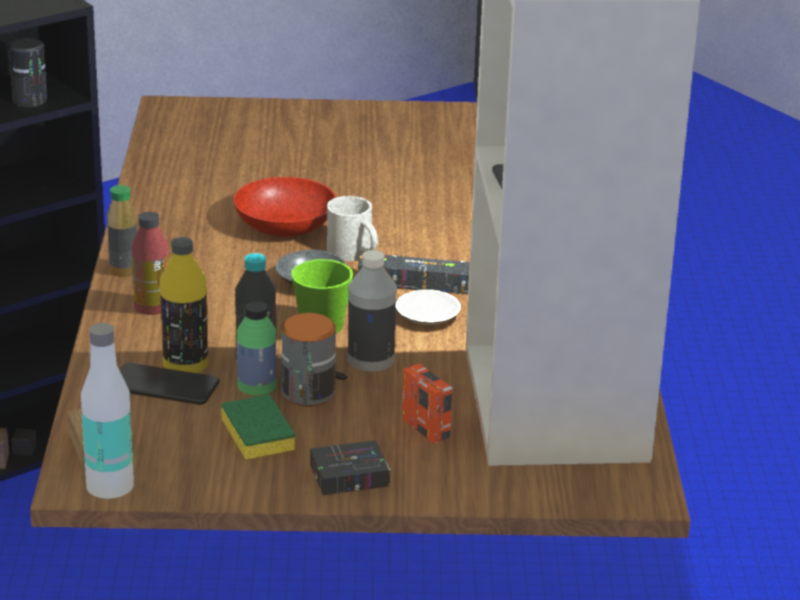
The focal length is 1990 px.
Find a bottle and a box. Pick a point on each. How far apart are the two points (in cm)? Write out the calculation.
Bottle: pixel (121, 231), depth: about 299.6 cm
Box: pixel (349, 467), depth: about 254.8 cm
Gap across the image: about 47.7 cm
Depth gap = 299.6 - 254.8 = 44.8 cm
Distance = sqrt(gap across the image^2 + depth gap^2) = sqrt(47.7^2 + 44.8^2) = 65.4 cm
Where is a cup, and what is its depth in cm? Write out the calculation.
Location: (322, 289)
Opposite edges: (294, 289), (347, 299)
Apparent size = sqrt((347 - 294)^2 + (299 - 289)^2) = 54 px
Real size: about 7.8 cm
Distance from the camera = focal length * real size / apparent size = 1990 * 7.8 / 54 = 287.4 cm
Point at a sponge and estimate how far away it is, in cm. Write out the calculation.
Location: (258, 426)
Opposite edges: (230, 431), (286, 421)
Apparent size = sqrt((286 - 230)^2 + (431 - 421)^2) = 57 px
Real size: about 7.5 cm
Distance from the camera = focal length * real size / apparent size = 1990 * 7.5 / 57 = 261.8 cm
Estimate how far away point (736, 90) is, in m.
6.102
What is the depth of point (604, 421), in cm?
258.9
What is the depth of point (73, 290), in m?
4.070
